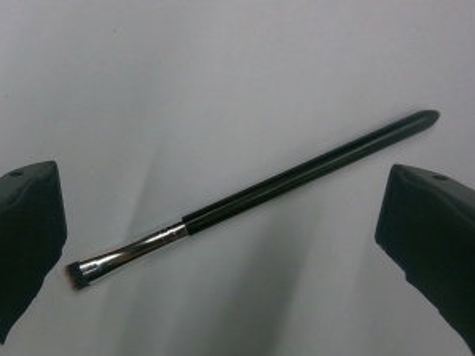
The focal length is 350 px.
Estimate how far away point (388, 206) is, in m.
0.090
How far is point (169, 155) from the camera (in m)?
0.131
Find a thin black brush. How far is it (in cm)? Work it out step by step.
Pixel: (257, 192)
Edge pixels: (70, 279), (435, 110)
Size in pixels = √((435 - 70)² + (279 - 110)²) = 402 px
True size ≈ 15.0 cm
Depth = focal length × true size / size in pixels = 350 × 15.0 / 402 = 13.1 cm
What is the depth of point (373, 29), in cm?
13.3
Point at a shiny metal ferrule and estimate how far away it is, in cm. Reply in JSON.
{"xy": [137, 249], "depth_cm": 12.9}
